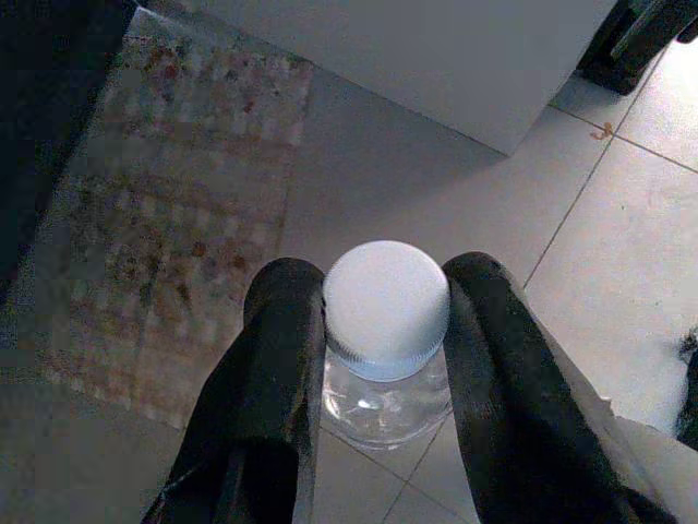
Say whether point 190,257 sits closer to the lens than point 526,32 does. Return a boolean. false
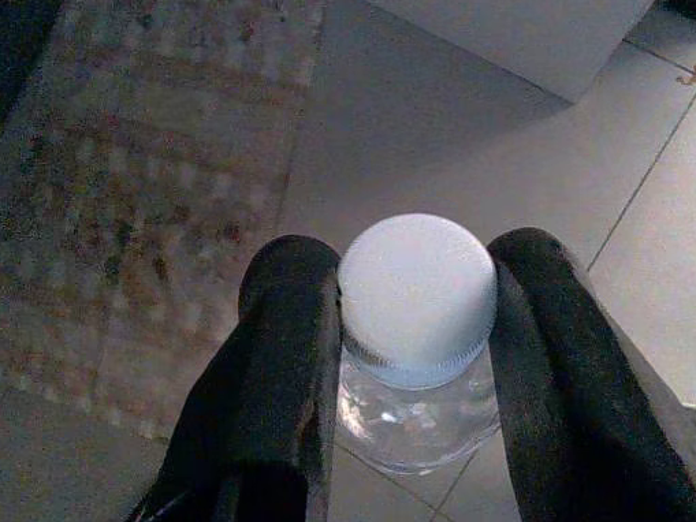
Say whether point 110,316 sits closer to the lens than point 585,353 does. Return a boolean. false
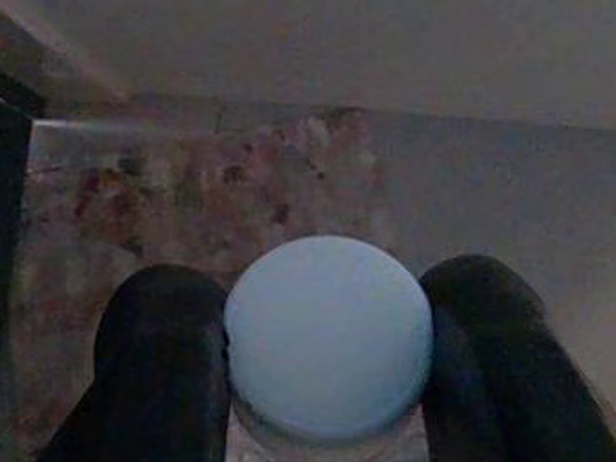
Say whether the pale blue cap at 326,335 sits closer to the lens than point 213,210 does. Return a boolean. true
